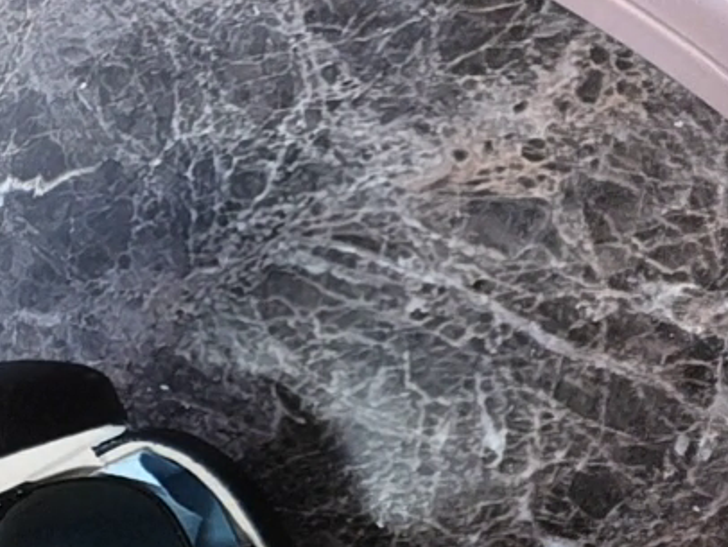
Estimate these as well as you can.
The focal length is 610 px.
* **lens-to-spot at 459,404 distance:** 9.6 cm.
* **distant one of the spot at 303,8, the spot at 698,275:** The spot at 303,8.
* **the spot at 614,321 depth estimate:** 8.8 cm.
